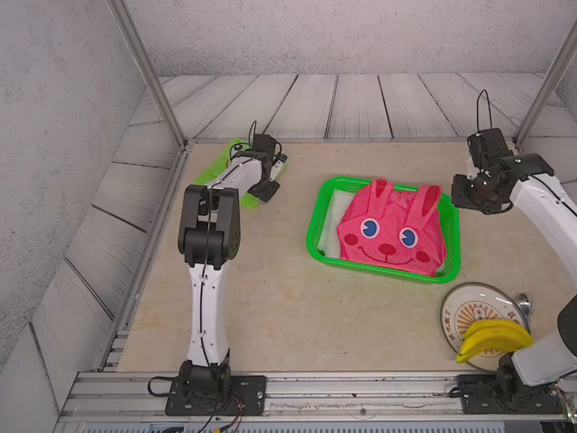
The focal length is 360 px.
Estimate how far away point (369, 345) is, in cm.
81.3
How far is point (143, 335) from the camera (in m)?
0.838
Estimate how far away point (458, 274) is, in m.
0.835
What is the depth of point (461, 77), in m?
1.093
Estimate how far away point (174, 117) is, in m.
1.191
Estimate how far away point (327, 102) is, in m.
1.159
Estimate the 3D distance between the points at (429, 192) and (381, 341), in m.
0.384
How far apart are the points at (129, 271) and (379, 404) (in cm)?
71.8
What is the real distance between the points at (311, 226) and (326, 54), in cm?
49.2
